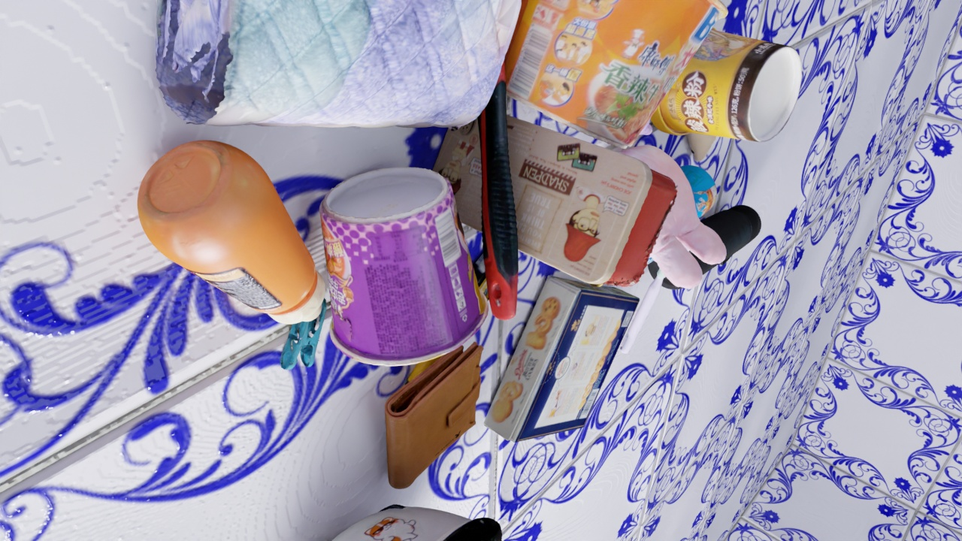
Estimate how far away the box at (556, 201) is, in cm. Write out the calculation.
Edges: (439, 149), (655, 242)
True span parallel to the image plane ≈ 17.0 cm
Span in the image = √((655 - 439)² + (242 - 149)²) = 235 px
Focal length ≈ 690 px
Distance from the camera = focal length × true span / span in the image = 690 × 17.0 / 235 = 49.9 cm
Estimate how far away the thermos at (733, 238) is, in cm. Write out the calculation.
Edges: (662, 285), (754, 210)
True span parallel to the image plane ≈ 16.8 cm
Span in the image = √((754 - 662)² + (285 - 210)²) = 119 px
Distance from the camera = focal length × true span / span in the image = 690 × 16.8 / 119 = 97.4 cm
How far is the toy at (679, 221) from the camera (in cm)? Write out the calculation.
Edges: (624, 150), (699, 283)
True span parallel to the image plane ≈ 16.0 cm
Span in the image = √((699 - 624)² + (283 - 150)²) = 153 px
Distance from the camera = focal length × true span / span in the image = 690 × 16.0 / 153 = 72.2 cm
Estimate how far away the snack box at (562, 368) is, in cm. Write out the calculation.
Edges: (588, 284), (518, 441)
True span parallel to the image plane ≈ 19.7 cm
Span in the image = √((588 - 518)² + (441 - 284)²) = 172 px
Distance from the camera = focal length × true span / span in the image = 690 × 19.7 / 172 = 79.0 cm
